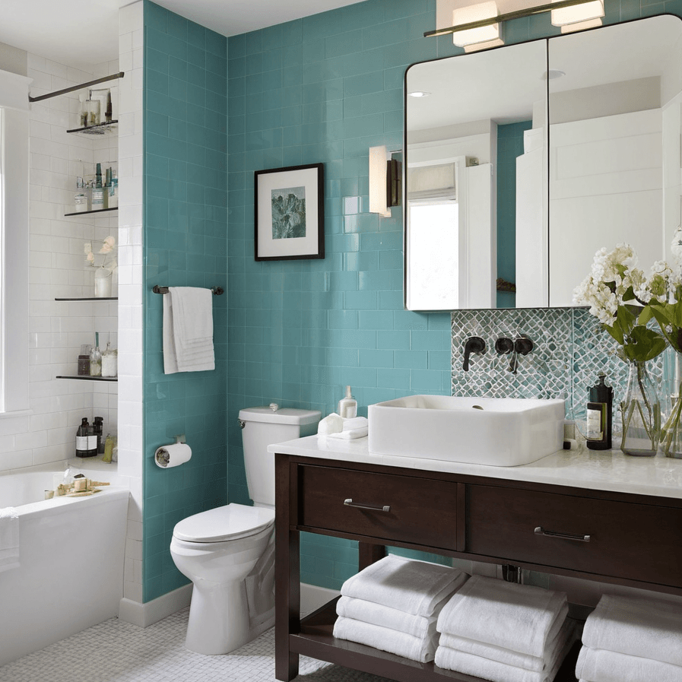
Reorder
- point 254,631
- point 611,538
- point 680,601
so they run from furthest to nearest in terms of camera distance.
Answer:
point 254,631 → point 680,601 → point 611,538

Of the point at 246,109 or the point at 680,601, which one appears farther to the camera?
the point at 246,109

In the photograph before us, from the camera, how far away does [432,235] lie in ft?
9.09

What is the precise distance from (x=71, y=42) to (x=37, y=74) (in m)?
0.30

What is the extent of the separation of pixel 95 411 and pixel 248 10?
2246mm

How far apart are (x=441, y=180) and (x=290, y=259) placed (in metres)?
0.84

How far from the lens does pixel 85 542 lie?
295 cm

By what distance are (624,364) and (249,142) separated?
2038 millimetres

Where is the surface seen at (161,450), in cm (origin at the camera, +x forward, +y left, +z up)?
(307, 79, -48)

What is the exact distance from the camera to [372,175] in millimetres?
2926

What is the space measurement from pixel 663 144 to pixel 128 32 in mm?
2289

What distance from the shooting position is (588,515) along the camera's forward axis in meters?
1.92

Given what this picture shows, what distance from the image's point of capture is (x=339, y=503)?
2.35 meters

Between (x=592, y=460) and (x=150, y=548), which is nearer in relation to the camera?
(x=592, y=460)

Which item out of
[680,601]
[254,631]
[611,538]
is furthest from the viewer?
[254,631]

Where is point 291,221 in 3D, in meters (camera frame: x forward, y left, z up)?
(3.21, 0.23, 0.56)

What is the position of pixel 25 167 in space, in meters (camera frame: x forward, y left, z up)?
(3.54, 1.61, 0.88)

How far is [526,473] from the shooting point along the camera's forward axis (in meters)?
1.99

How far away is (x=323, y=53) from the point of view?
3.11 metres

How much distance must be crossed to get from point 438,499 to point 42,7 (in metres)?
2.72

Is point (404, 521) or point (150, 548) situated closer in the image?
point (404, 521)

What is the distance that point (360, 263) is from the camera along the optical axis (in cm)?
302

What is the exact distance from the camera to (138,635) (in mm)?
2944
